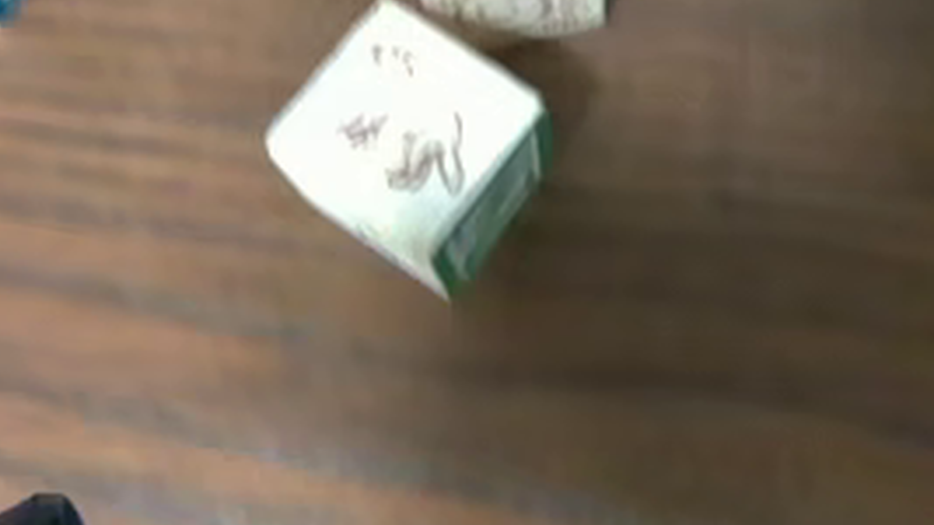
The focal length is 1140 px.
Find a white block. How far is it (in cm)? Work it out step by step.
Position in the image: (407, 145)
Opposite edges: (352, 229), (474, 54)
Apparent span = √((474 − 352)² + (229 − 54)²) = 213 px
True span ≈ 3.2 cm
Distance = focal length × true span ÷ apparent span = 1140 × 3.2 ÷ 213 = 17.1 cm
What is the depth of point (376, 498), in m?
0.179
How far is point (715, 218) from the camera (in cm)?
19.5
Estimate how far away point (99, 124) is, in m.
0.196
